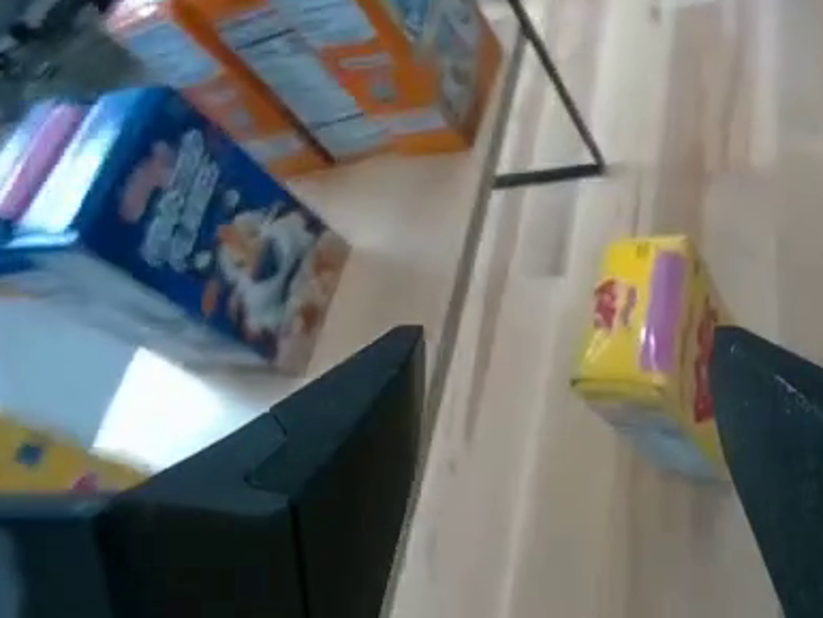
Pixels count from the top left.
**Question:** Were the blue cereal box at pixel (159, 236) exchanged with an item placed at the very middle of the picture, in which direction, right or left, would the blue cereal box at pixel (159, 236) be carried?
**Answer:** right

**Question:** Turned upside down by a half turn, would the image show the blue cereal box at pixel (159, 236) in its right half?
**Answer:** yes

